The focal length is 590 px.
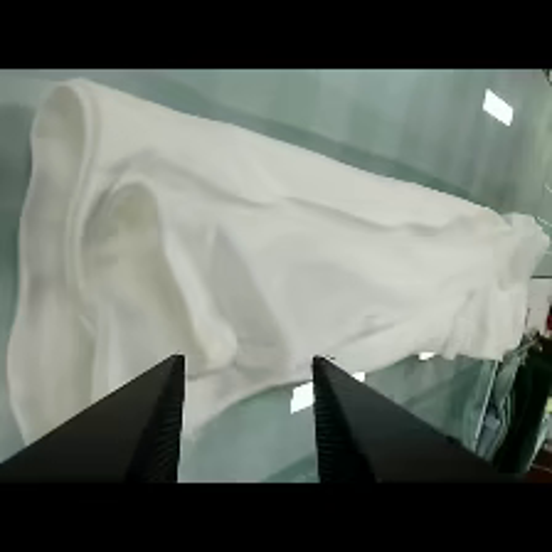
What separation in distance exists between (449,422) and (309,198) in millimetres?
495

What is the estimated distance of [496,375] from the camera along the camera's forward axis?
0.899 meters

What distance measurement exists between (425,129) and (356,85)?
117 millimetres

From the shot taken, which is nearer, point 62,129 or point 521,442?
point 62,129

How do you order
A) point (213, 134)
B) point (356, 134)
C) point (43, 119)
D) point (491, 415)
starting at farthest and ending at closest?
point (491, 415)
point (356, 134)
point (213, 134)
point (43, 119)

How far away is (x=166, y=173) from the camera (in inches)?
8.95

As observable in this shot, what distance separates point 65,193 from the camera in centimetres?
19.2

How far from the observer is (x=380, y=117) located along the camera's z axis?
1.186 ft

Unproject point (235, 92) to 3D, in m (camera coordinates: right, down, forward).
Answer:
(-0.009, -0.081, 0.247)

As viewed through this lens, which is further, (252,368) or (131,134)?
(252,368)

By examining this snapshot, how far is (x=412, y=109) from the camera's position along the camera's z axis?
0.399 meters

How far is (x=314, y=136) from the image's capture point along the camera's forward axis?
306mm

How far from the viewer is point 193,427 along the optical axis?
0.937 ft

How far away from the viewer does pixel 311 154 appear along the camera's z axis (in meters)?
0.311

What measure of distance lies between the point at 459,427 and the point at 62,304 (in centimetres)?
68.1

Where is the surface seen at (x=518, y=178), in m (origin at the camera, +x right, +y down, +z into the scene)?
(0.306, -0.125, 0.691)

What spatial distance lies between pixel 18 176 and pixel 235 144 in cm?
10.3

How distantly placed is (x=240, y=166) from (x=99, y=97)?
0.082 metres

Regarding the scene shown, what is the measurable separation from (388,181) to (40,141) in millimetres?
265

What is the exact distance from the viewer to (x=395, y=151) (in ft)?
1.286

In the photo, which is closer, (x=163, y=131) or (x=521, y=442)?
(x=163, y=131)

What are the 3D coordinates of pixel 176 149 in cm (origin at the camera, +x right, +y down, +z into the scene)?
(-3.1, -5.2, 22.7)

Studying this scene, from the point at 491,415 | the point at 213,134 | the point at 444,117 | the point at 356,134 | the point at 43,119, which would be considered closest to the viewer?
the point at 43,119
